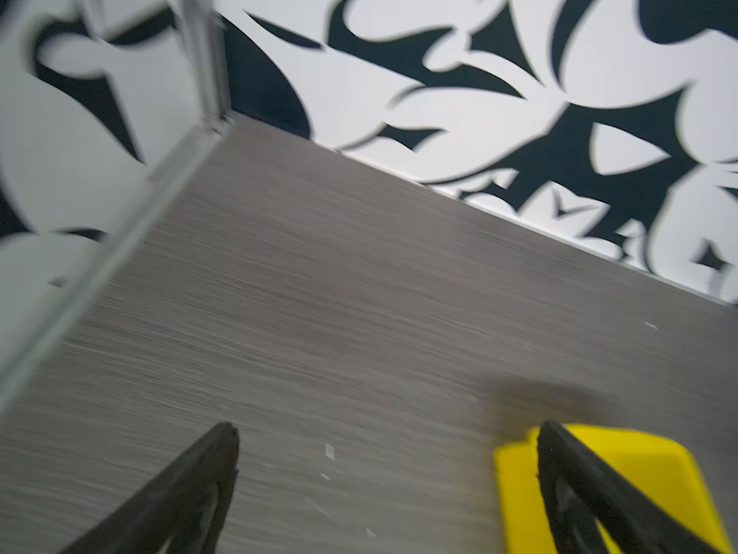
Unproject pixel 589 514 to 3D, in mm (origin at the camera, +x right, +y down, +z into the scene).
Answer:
(52, 52, 73)

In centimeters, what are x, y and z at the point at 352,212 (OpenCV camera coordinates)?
(-2.4, -8.9, 45.3)

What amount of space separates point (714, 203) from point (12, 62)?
0.847 meters

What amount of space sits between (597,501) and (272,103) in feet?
1.785

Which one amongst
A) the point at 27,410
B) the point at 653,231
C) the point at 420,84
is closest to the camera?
the point at 27,410

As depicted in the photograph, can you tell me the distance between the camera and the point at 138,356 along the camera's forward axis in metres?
0.285

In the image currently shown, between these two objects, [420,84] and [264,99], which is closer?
[420,84]

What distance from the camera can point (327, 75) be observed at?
0.437 m

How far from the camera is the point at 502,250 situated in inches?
19.88

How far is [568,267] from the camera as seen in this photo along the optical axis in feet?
1.757

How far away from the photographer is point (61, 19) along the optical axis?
255 millimetres

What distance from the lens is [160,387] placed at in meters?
0.277

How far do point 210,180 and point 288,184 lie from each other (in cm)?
10.0

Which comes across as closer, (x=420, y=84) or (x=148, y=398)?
(x=148, y=398)

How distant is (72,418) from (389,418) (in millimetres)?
264

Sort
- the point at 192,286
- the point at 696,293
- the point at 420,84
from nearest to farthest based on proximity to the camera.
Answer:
1. the point at 192,286
2. the point at 420,84
3. the point at 696,293

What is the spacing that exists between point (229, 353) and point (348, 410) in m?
0.127

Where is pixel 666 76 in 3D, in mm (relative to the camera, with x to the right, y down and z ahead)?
(370, -233, 372)

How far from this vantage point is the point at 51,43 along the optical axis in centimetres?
25.4

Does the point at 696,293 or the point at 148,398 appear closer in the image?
the point at 148,398

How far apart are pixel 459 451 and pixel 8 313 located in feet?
1.429

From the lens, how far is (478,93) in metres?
0.422

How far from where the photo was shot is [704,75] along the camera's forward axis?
1.201ft
